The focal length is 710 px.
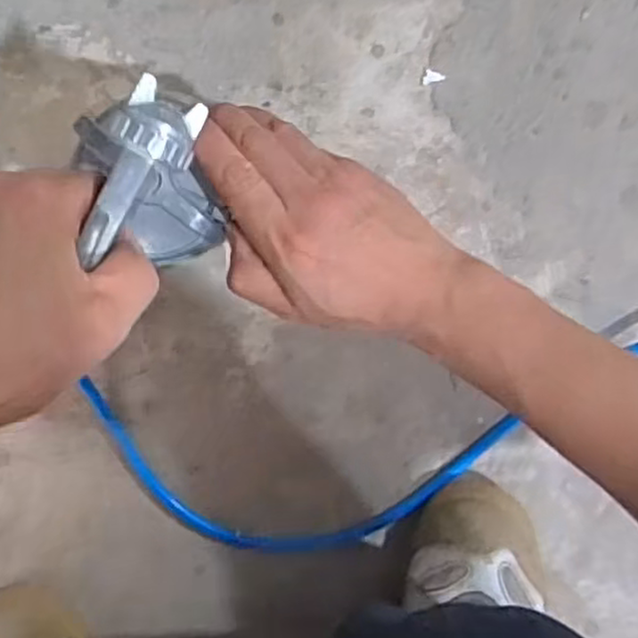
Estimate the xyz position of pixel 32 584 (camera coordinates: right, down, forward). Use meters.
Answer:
(-0.217, 0.196, 0.559)

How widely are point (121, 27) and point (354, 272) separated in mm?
285

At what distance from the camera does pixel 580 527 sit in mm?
578

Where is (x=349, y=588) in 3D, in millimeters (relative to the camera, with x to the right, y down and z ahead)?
(20, 196, 574)

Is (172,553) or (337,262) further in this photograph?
(172,553)

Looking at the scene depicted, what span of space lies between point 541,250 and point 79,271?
0.388m

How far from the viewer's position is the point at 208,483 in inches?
21.91

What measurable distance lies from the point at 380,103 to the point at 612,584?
0.400m

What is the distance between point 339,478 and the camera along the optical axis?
0.560m

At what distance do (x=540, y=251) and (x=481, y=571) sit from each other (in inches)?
8.93

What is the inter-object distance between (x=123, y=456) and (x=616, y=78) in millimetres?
461

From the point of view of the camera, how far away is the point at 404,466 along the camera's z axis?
0.558 metres

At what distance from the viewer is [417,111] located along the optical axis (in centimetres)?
52.1

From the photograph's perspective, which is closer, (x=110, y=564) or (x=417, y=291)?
(x=417, y=291)

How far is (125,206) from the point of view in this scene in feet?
0.910

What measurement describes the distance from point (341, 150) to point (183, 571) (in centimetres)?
33.6

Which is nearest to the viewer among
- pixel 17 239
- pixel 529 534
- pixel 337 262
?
pixel 17 239

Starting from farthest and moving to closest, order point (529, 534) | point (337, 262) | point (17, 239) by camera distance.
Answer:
point (529, 534), point (337, 262), point (17, 239)

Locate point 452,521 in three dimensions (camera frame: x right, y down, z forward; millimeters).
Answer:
(90, 137, 533)

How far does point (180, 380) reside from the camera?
0.543 m

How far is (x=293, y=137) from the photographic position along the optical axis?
36.6cm

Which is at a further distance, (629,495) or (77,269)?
(629,495)

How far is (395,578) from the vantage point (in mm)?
568
